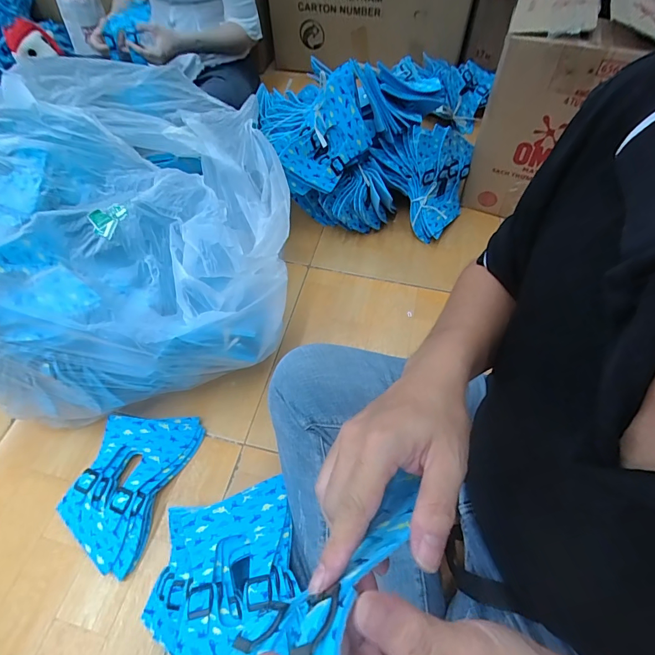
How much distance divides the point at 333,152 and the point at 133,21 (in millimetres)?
615

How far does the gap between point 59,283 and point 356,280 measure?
0.53 metres

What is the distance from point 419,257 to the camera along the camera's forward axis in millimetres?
867

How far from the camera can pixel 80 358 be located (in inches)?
21.37

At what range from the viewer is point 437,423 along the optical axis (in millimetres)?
235

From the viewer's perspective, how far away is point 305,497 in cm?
50.8

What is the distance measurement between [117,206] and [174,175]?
10.5 centimetres

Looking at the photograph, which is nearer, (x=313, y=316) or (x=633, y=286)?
(x=633, y=286)

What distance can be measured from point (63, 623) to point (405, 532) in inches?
22.54

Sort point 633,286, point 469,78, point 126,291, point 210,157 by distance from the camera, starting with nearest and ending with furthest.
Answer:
1. point 633,286
2. point 126,291
3. point 210,157
4. point 469,78

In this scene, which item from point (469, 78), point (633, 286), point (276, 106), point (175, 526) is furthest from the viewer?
point (469, 78)

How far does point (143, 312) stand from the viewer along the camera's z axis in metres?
0.58

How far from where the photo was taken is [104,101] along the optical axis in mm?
786

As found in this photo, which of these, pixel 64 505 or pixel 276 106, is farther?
pixel 276 106

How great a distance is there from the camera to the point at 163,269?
1.975 ft

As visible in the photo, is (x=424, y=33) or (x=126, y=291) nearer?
(x=126, y=291)

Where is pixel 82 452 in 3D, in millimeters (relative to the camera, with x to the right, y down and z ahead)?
(-403, 205, 649)

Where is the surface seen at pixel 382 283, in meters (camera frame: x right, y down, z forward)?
(0.115, -0.092, 0.836)

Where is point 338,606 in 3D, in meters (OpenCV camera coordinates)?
(0.005, 0.127, 0.179)

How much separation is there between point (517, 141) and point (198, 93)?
0.67 m

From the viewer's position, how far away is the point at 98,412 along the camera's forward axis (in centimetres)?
60.9

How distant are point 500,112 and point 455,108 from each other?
1.396 feet

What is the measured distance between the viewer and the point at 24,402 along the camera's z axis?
59.9 cm
